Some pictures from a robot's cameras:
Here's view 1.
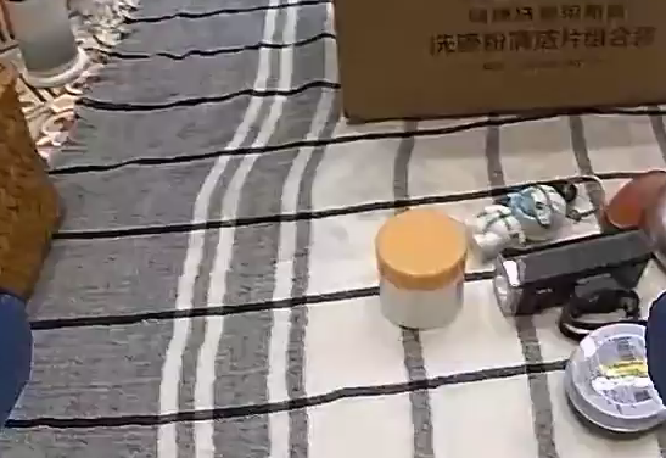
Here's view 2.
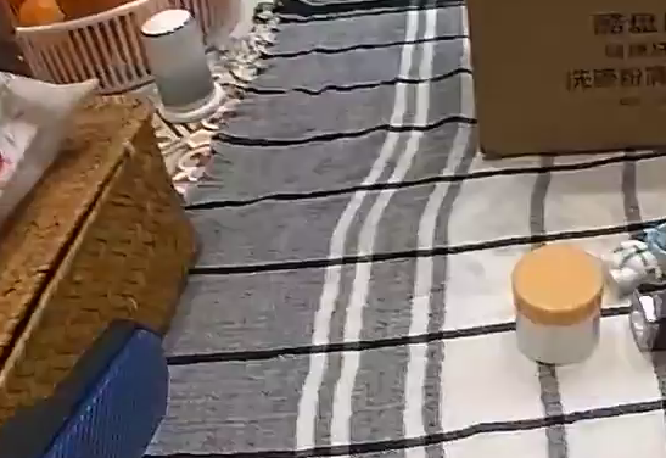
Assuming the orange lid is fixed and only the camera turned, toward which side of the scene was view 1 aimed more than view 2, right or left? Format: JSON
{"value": "right"}

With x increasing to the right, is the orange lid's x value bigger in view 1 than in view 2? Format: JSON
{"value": "no"}

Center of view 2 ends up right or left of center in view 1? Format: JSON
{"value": "left"}

